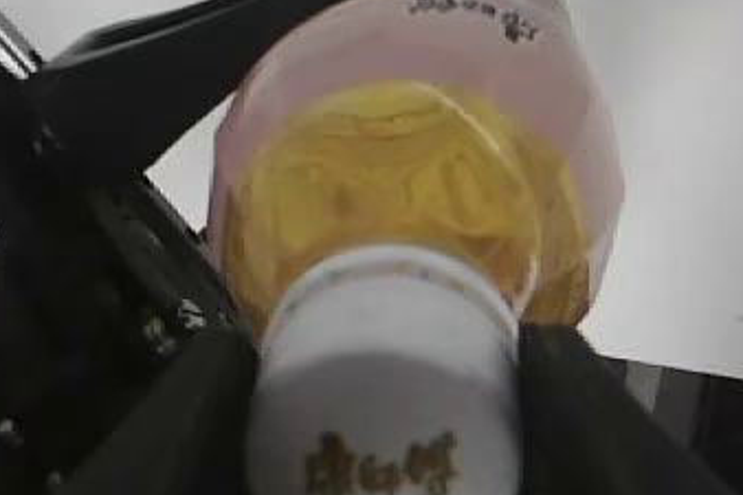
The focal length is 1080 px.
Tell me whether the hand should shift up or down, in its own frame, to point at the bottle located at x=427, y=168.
up
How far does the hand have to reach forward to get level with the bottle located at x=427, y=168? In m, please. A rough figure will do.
around 0.02 meters
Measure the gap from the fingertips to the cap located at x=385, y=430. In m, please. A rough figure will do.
around 0.02 meters
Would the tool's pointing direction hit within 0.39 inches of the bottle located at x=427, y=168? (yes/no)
no
